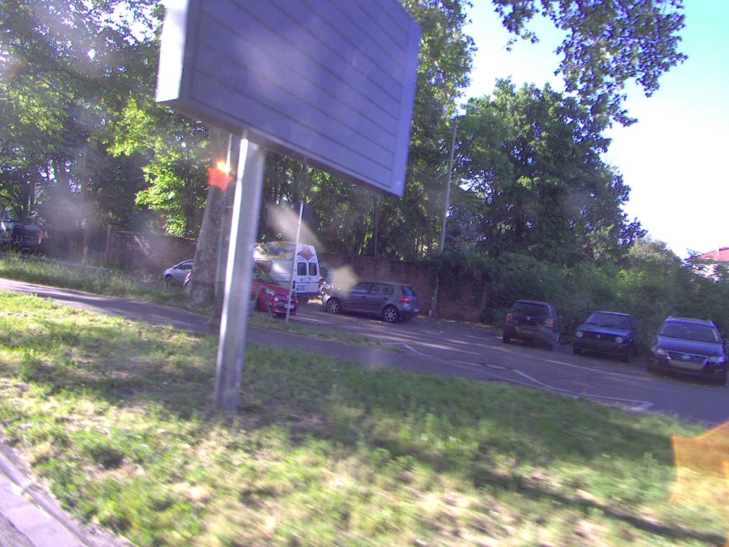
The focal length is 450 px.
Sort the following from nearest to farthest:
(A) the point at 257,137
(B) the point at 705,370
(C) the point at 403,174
(A) the point at 257,137 → (C) the point at 403,174 → (B) the point at 705,370

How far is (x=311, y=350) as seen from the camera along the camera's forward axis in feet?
26.1

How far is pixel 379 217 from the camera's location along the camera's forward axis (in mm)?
34784

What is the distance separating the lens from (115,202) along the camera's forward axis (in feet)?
146

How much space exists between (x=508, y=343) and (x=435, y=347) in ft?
13.7

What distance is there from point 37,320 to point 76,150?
43669 millimetres

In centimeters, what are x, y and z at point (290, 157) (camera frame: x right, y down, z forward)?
(-68, -104, 426)

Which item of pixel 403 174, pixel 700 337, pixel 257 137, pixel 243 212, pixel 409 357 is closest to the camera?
pixel 257 137

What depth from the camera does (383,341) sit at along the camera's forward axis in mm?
11616

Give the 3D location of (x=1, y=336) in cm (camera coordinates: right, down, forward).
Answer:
(-467, 79, 612)

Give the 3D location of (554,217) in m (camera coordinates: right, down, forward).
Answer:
(17.90, -5.05, 41.18)

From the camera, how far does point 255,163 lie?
4.29m

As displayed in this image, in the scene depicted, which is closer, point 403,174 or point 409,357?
point 403,174

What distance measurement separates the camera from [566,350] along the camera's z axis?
14.3 m

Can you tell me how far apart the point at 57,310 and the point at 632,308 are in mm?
19106

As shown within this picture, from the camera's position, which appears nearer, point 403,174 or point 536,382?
point 403,174

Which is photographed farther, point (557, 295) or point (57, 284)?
point (557, 295)

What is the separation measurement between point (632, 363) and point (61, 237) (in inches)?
1724

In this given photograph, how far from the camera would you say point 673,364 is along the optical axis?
1062 centimetres

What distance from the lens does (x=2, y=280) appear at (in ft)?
45.2

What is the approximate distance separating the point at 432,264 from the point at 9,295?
15.1m

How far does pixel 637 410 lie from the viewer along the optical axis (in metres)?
6.75

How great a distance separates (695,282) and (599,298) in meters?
4.04
